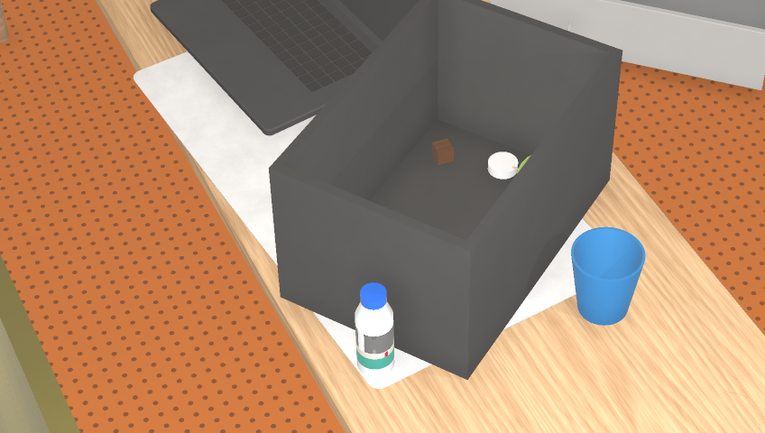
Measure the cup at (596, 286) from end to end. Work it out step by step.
True span ~ 11.4 cm
Opposite edges: (585, 319), (617, 228)
Span in pixels = sqrt((617 - 585)**2 + (319 - 228)**2) = 96 px
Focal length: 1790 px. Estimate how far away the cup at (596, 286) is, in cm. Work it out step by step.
Depth = focal length * true span / span in pixels = 1790 * 11.4 / 96 = 212.6 cm
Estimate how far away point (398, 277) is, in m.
2.023
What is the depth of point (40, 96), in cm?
336.2
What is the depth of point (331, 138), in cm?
211.1
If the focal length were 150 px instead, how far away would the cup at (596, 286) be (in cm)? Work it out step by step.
Depth = focal length * true span / span in pixels = 150 * 11.4 / 96 = 17.8 cm
